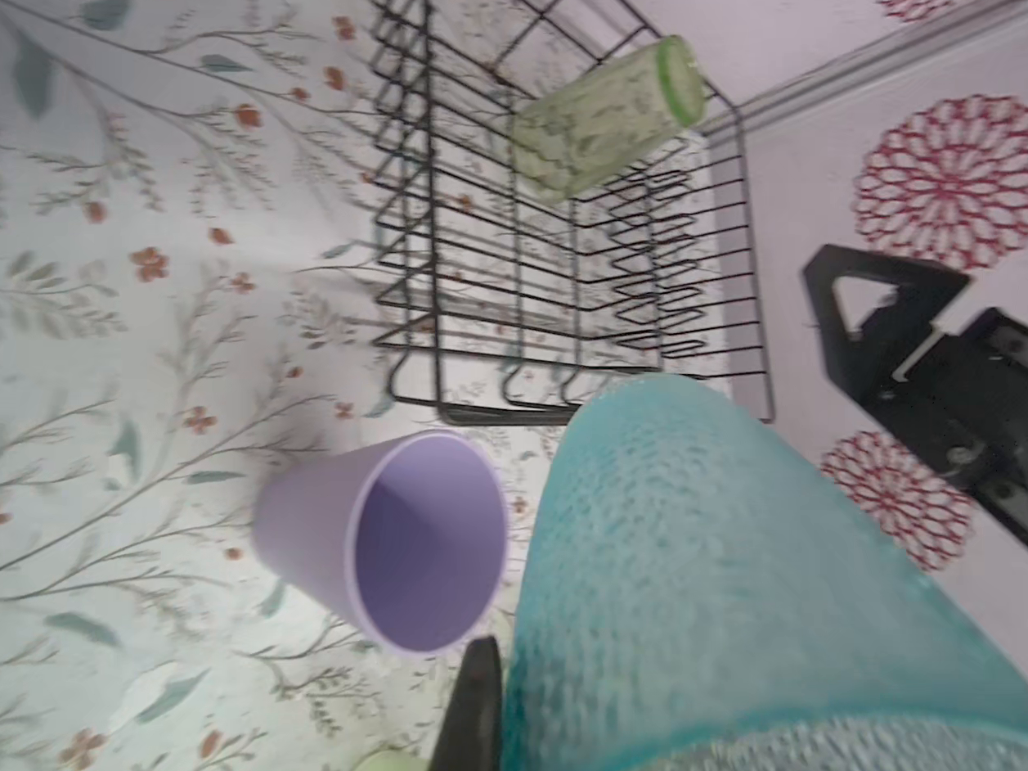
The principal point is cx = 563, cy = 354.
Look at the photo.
Identify the translucent light-blue textured cup and give its position relative to the camera as x, y, z in mm, using the axes x right, y down, z forward.
=> (30, 27, 68)
